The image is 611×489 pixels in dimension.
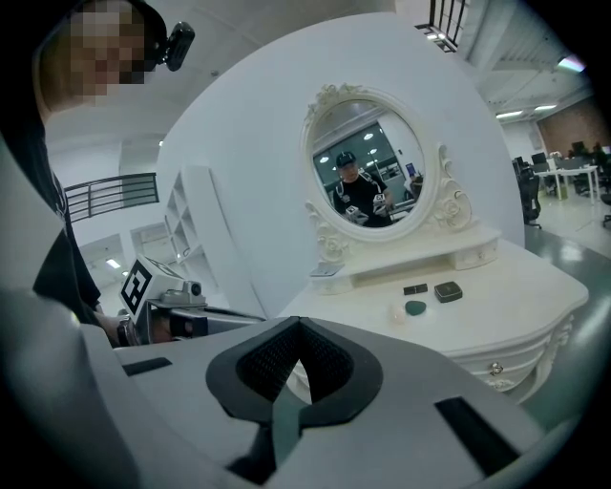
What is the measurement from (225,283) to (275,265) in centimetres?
40.4

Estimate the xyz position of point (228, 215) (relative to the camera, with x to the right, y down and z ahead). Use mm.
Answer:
(-583, -236, 1029)

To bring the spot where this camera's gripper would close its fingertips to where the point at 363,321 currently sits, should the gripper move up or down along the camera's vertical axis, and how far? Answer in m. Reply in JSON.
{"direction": "down", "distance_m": 0.164}

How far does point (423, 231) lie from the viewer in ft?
1.518

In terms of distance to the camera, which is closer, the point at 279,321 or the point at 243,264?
the point at 279,321

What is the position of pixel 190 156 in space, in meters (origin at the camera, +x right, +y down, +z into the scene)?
(-1.196, -0.946, 1.139)

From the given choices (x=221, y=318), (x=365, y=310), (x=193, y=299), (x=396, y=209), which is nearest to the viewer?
(x=221, y=318)

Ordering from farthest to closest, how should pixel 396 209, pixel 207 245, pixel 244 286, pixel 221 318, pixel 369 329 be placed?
pixel 244 286, pixel 207 245, pixel 396 209, pixel 369 329, pixel 221 318

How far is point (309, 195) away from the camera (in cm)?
64.2

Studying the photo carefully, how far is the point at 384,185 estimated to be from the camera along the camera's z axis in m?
0.522

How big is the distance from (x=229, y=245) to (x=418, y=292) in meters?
1.146

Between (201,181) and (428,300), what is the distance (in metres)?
1.462

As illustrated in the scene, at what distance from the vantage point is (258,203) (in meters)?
0.860

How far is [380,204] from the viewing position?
548 mm

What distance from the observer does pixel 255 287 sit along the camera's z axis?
1.104m

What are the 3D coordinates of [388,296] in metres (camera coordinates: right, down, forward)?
(0.279, 0.168, 0.427)

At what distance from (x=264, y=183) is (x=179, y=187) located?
2.812ft

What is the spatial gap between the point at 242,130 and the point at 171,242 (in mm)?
1441

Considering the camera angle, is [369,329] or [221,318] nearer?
[221,318]

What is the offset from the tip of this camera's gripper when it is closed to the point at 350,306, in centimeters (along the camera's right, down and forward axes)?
(17.0, 15.7, 36.4)

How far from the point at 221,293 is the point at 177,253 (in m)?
0.872

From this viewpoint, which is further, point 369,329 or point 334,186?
point 334,186

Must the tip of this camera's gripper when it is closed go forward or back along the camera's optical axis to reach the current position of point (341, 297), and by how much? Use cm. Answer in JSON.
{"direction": "forward", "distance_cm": 44.1}

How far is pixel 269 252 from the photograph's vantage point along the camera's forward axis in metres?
0.918

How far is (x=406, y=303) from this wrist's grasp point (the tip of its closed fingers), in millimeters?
397

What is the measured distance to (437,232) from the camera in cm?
43.2

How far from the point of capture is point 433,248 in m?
0.393
